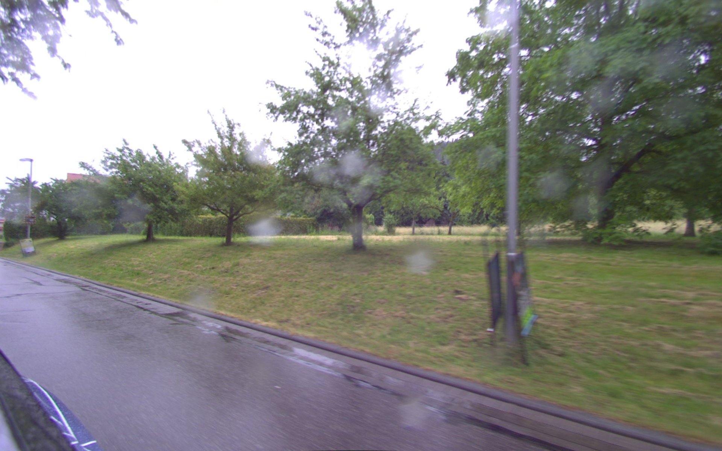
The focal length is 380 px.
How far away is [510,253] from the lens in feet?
29.9

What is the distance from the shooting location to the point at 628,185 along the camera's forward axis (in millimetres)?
10198

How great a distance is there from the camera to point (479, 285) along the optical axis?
674 cm

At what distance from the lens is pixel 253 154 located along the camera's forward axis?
1561cm

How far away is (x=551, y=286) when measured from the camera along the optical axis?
20.4 feet

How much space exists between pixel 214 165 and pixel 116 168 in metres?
9.31

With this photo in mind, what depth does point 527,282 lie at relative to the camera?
6612 mm

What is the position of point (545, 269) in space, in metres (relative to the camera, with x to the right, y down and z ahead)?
(3.64, 0.84, 7.19)

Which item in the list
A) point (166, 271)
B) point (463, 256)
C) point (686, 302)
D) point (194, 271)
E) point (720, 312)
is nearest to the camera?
point (720, 312)

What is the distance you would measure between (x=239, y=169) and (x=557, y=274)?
492 inches

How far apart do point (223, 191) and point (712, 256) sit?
1441 cm

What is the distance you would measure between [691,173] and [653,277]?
672 centimetres

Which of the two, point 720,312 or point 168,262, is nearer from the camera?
point 720,312

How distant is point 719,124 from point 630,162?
3.99 metres

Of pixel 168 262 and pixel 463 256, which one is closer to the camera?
pixel 463 256

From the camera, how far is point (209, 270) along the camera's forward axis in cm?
1130

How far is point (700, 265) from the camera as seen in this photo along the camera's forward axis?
6.55 metres

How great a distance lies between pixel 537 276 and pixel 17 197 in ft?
122

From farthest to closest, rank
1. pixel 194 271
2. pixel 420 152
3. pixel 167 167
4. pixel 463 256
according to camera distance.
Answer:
pixel 167 167, pixel 194 271, pixel 420 152, pixel 463 256

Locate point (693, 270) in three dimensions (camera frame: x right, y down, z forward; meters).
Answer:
(5.60, 0.75, 6.21)

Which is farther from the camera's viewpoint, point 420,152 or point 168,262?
point 168,262

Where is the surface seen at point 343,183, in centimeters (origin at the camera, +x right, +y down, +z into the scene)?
(-36, -116, 1088)

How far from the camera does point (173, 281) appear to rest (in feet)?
36.6
